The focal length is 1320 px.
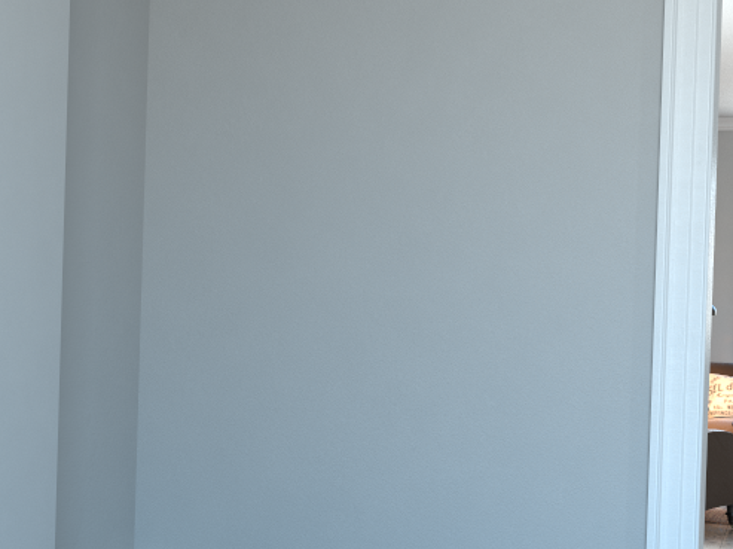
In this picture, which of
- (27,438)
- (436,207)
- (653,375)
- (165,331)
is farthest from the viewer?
(165,331)

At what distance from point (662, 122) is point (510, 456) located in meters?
0.99

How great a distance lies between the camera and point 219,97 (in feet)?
12.9

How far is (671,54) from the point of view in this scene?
3494 millimetres

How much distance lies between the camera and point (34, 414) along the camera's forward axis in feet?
9.62

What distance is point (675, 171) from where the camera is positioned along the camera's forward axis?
137 inches

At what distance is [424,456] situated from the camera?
3.70 metres

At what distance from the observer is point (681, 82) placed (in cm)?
350

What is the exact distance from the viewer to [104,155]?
12.4 feet

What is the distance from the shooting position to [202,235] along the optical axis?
3933 millimetres

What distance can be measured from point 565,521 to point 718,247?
7312mm

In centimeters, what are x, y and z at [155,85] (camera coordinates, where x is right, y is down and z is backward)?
(-64, -57, -400)

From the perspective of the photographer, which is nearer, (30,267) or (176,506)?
(30,267)

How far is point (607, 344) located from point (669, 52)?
0.79 m

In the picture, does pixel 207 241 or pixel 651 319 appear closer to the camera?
pixel 651 319

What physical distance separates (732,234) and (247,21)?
23.9 feet

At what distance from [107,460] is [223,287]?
61cm

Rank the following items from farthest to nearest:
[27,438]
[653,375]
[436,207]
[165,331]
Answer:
[165,331], [436,207], [653,375], [27,438]

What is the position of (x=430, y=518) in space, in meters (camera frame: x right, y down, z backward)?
(0.18, 0.69, -3.68)

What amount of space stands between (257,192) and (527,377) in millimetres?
960

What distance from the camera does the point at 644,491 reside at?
3504 mm

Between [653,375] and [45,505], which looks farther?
[653,375]

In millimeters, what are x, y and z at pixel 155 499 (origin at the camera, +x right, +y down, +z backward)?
(-636, 677, -3951)
